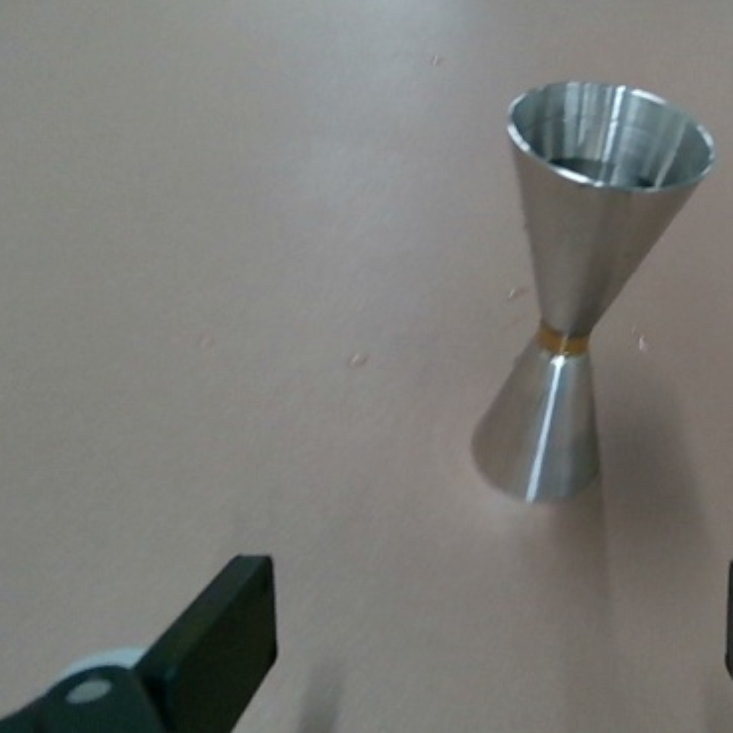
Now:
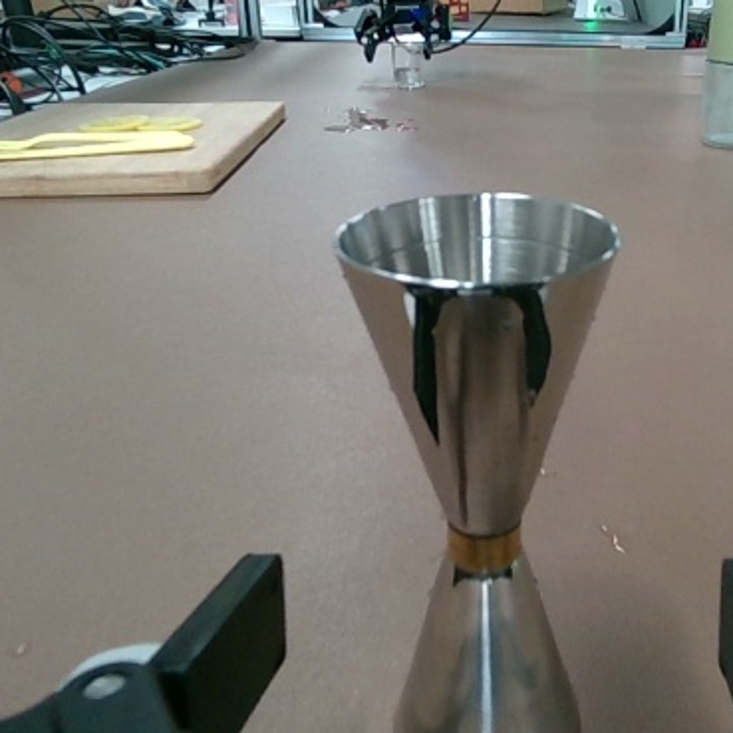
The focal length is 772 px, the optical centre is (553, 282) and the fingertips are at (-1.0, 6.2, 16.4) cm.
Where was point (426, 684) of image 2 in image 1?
[503, 419]
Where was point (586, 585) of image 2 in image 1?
[615, 369]
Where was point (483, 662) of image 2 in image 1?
[546, 413]
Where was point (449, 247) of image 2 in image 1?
[584, 123]
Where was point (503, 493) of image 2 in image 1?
[586, 311]
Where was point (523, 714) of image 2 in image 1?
[565, 451]
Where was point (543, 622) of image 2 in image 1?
[591, 397]
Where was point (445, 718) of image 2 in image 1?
[513, 443]
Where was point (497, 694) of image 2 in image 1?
[551, 435]
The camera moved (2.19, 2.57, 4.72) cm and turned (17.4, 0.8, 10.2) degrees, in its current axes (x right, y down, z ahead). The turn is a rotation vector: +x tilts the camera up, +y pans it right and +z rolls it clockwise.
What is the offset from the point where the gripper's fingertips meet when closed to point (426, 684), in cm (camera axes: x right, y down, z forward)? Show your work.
Same point in image 1: (503, 419)
Lens distortion: small
Corrected for the turn = (503, 419) rotated by (-17.4, -0.8, -10.2) degrees = (536, 691)
Disparity in x = 536 − 426 = 110 px
Pixels from centre = 536 − 553 = -17 px
Depth = (focal length × move right − pixels from centre × move ahead) / disparity = (772 × 2.19 − (-17) × 4.72) / 110 = (1690.68 − (-80.24)) / 110 = 1770.92 / 110 = 16.1 cm
Right of the camera = (x − centre x) × depth / focal length = (426 − 553) × 16.1 / 772 = -2.6 cm
Down from the camera = (y − centre y) × depth / focal length = (684 − 282) × 16.1 / 772 = 8.4 cm
From the fingertips = (right, down, depth) − fingertips = (-2.6, 8.4, 16.1) − (-1.0, 6.2, 16.4) = (-1.6, 2.2, -0.3) cm
Between the fingers? no
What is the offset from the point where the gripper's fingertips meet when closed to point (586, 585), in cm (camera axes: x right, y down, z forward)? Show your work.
Same point in image 1: (615, 369)
Lens distortion: small
Corrected for the turn = (615, 369) rotated by (-17.4, -0.8, -10.2) degrees = (647, 608)
Disparity in x = 647 − 586 = 61 px
Pixels from centre = 647 − 553 = 94 px
Depth = (focal length × move right − pixels from centre × move ahead) / disparity = (772 × 2.19 − 94 × 4.72) / 61 = (1690.68 − 443.68) / 61 = 1247 / 61 = 20.4 cm
Right of the camera = (x − centre x) × depth / focal length = (586 − 553) × 20.4 / 772 = 0.9 cm
Down from the camera = (y − centre y) × depth / focal length = (585 − 282) × 20.4 / 772 = 8.0 cm
From the fingertips = (right, down, depth) − fingertips = (0.9, 8.0, 20.4) − (-1.0, 6.2, 16.4) = (1.9, 1.8, 4.0) cm
Between the fingers? no
